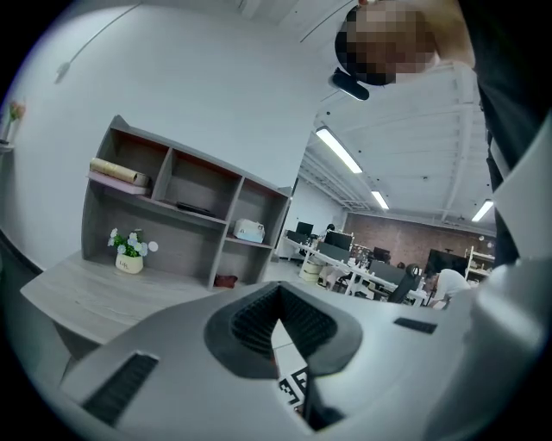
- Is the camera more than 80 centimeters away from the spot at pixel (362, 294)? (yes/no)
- Yes
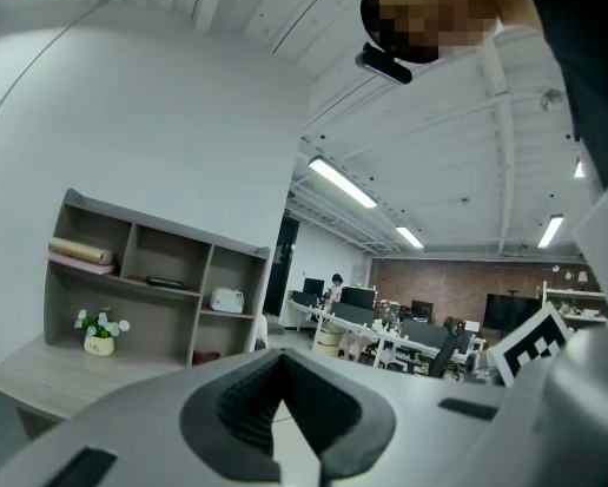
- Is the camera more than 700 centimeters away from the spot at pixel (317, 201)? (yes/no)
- No
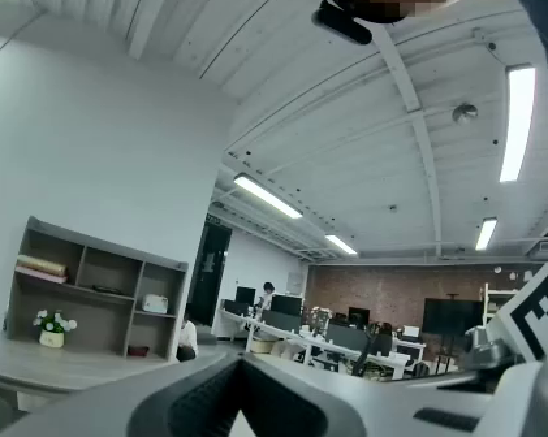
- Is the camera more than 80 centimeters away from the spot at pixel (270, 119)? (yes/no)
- Yes
